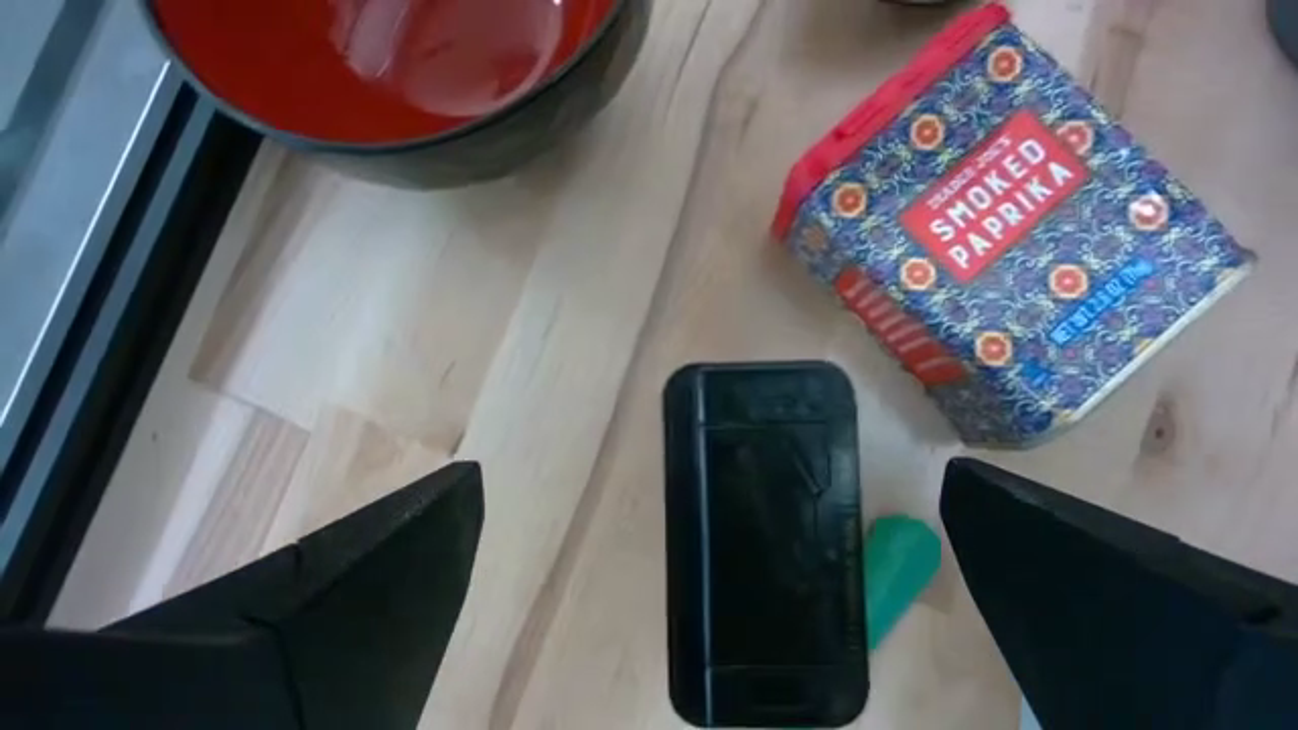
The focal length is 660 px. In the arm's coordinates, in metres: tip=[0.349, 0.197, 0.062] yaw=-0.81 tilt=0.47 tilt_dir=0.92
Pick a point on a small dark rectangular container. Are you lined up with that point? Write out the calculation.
Small dark rectangular container: pixel (761, 536)
Spot straight below the gripper: (715, 486)
Gap right in the picture ≈ 0.007 m
Gap up in the picture ≈ -0.007 m
Picture right, in the arm's axes = (cos(yaw), sin(yaw)) = (cos(-0.81), sin(-0.81)) = (0.689, -0.724)
Picture up, in the arm's axes = (-sin(yaw), cos(yaw)) = (0.724, 0.689)
Move = gap right × picture right + gap up × picture up = 0.007 × (0.689, -0.724) + (-0.007) × (0.724, 0.689) = (0.000, -0.010) m
Goal = tip + move = (0.349, 0.197) + (0.000, -0.010) = (0.349, 0.187) m
Distance to move = √(0.000² + (-0.010)²) = 0.010 m
Lined up (within 0.02 m)? 0.010 < 0.02, so yes
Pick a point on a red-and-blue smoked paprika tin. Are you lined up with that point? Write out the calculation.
Red-and-blue smoked paprika tin: pixel (1015, 226)
Spot straight below the gripper: (715, 486)
Gap right in the picture ≈ 0.066 m
Gap up in the picture ≈ 0.053 m
Picture right, in the arm's axes = (cos(yaw), sin(yaw)) = (cos(-0.81), sin(-0.81)) = (0.689, -0.724)
Picture up, in the arm's axes = (-sin(yaw), cos(yaw)) = (0.724, 0.689)
Move = gap right × picture right + gap up × picture up = 0.066 × (0.689, -0.724) + 0.053 × (0.724, 0.689) = (0.084, -0.011) m
Goal = tip + move = (0.349, 0.197) + (0.084, -0.011) = (0.433, 0.186) m
Distance to move = √(0.084² + (-0.011)²) = 0.085 m
Lined up (within 0.02 m)? 0.085 ≥ 0.02, so no
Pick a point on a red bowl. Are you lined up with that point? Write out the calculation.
Red bowl: pixel (388, 63)
Spot straight below the gripper: (715, 486)
Gap right in the picture ≈ -0.080 m
Gap up in the picture ≈ 0.102 m
Picture right, in the arm's axes = (cos(yaw), sin(yaw)) = (cos(-0.81), sin(-0.81)) = (0.689, -0.724)
Picture up, in the arm's axes = (-sin(yaw), cos(yaw)) = (0.724, 0.689)
Move = gap right × picture right + gap up × picture up = -0.080 × (0.689, -0.724) + 0.102 × (0.724, 0.689) = (0.019, 0.128) m
Goal = tip + move = (0.349, 0.197) + (0.019, 0.128) = (0.368, 0.325) m
Distance to move = √(0.019² + 0.128²) = 0.129 m
Lined up (within 0.02 m)? 0.129 ≥ 0.02, so no
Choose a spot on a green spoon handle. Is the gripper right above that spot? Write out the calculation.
Green spoon handle: pixel (903, 568)
Spot straight below the gripper: (715, 486)
Gap right in the picture ≈ 0.050 m
Gap up in the picture ≈ -0.026 m
Picture right, in the arm's axes = (cos(yaw), sin(yaw)) = (cos(-0.81), sin(-0.81)) = (0.689, -0.724)
Picture up, in the arm's axes = (-sin(yaw), cos(yaw)) = (0.724, 0.689)
Move = gap right × picture right + gap up × picture up = 0.050 × (0.689, -0.724) + (-0.026) × (0.724, 0.689) = (0.016, -0.054) m
Goal = tip + move = (0.349, 0.197) + (0.016, -0.054) = (0.365, 0.143) m
Distance to move = √(0.016² + (-0.054)²) = 0.056 m
Lined up (within 0.02 m)? 0.056 ≥ 0.02, so no
